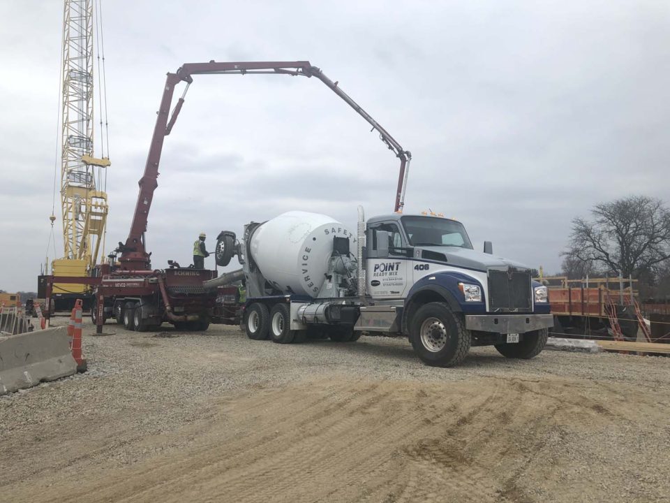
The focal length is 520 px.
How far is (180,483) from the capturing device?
3916 mm

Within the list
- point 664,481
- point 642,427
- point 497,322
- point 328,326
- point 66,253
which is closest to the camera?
point 664,481

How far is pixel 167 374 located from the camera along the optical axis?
26.9ft

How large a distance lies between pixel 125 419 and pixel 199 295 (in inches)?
455

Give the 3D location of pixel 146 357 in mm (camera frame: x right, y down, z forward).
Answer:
(-3742, 2096, 10289)

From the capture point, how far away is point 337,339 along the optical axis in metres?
14.3

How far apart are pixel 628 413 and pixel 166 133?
56.2ft

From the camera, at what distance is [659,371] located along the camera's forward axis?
328 inches

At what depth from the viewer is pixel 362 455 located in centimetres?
440

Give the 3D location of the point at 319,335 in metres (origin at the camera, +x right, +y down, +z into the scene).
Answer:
(-0.44, 2.33, 14.39)

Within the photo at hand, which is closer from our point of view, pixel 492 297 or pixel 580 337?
pixel 492 297

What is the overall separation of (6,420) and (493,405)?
5.37 metres

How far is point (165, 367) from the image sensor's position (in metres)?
9.00

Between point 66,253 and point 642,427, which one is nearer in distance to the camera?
point 642,427

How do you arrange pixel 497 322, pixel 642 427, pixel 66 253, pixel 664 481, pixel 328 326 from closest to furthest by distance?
1. pixel 664 481
2. pixel 642 427
3. pixel 497 322
4. pixel 328 326
5. pixel 66 253

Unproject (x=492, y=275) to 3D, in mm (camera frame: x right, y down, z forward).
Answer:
(2676, 409, 8828)

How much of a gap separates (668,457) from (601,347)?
791cm

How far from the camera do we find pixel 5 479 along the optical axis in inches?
163

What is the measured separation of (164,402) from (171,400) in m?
0.09

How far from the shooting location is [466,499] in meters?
3.58

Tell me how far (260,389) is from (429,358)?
10.6ft

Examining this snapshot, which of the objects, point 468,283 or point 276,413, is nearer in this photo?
point 276,413

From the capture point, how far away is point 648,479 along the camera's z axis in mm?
3881
